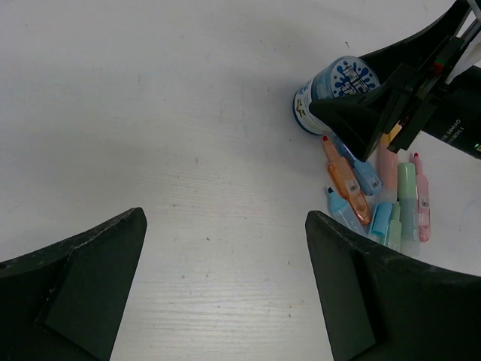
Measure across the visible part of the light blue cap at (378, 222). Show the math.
Actual size ~ 4.2 cm
Endpoints: (376, 234), (384, 201)
Size in pixels = sqrt((384 - 376)**2 + (234 - 201)**2) = 34 px
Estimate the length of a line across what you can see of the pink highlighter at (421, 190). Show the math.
Actual size ~ 11.2 cm
Endpoints: (419, 156), (426, 241)
Size in pixels = sqrt((426 - 419)**2 + (241 - 156)**2) = 85 px
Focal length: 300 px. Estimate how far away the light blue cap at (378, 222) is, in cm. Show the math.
Distance = focal length * actual size / size in pixels = 300 * 4.2 / 34 = 37.1 cm
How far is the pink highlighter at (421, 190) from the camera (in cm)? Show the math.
Distance = focal length * actual size / size in pixels = 300 * 11.2 / 85 = 39.5 cm
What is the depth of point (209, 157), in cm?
30.6
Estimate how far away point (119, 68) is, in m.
0.288
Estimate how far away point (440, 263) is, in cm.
39.0
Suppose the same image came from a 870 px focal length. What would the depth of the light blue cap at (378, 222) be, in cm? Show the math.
Distance = focal length * actual size / size in pixels = 870 * 4.2 / 34 = 107.5 cm
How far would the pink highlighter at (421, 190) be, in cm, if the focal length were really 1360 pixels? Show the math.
Distance = focal length * actual size / size in pixels = 1360 * 11.2 / 85 = 179.2 cm
